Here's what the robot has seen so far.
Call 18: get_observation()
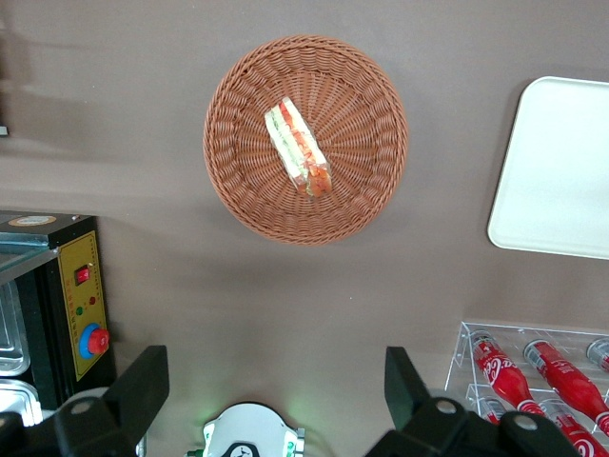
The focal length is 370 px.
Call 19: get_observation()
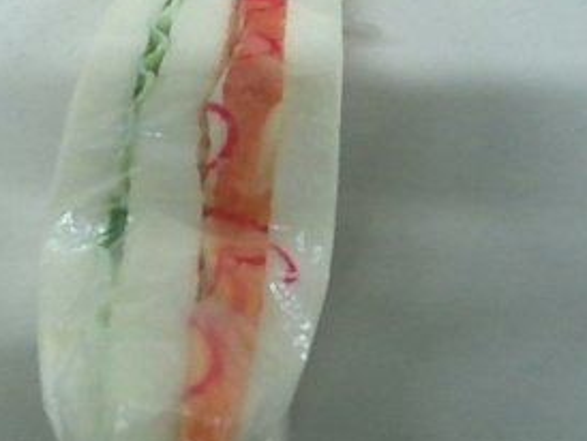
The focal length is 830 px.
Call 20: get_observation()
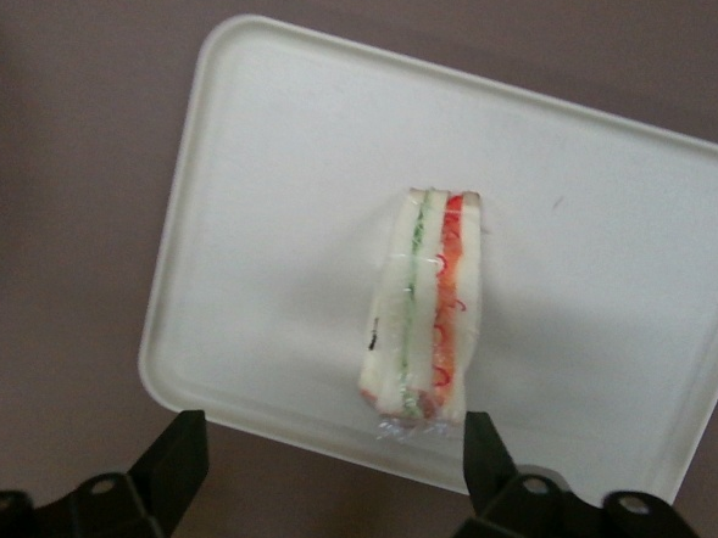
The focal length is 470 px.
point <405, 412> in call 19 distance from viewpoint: 23 cm
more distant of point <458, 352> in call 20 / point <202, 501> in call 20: point <202, 501> in call 20
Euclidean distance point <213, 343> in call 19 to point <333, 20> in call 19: 7 cm
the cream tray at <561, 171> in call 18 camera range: 58 cm
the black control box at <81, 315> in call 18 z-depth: 59 cm
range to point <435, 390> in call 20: 27 cm
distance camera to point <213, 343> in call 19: 12 cm
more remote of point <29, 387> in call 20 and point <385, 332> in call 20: point <29, 387> in call 20
